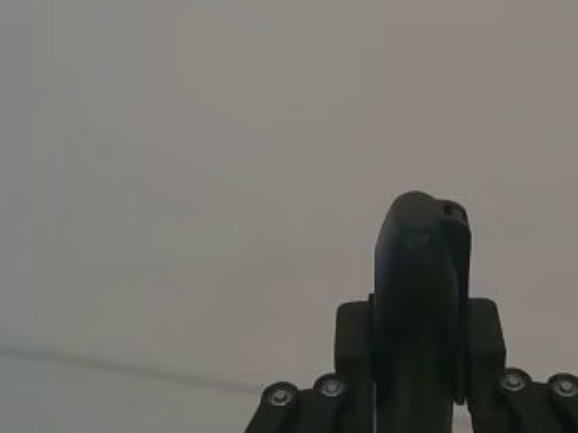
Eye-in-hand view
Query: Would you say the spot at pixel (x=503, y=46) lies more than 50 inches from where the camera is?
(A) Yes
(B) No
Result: B
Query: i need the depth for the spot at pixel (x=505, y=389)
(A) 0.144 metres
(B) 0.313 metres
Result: A
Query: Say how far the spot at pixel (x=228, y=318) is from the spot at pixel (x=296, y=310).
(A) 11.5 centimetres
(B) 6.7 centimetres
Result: B
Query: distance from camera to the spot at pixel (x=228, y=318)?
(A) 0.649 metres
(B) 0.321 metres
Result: A
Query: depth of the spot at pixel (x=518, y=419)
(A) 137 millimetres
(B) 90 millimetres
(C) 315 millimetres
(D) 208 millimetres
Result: A
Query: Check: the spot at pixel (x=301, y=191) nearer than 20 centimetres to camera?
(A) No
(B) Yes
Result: A
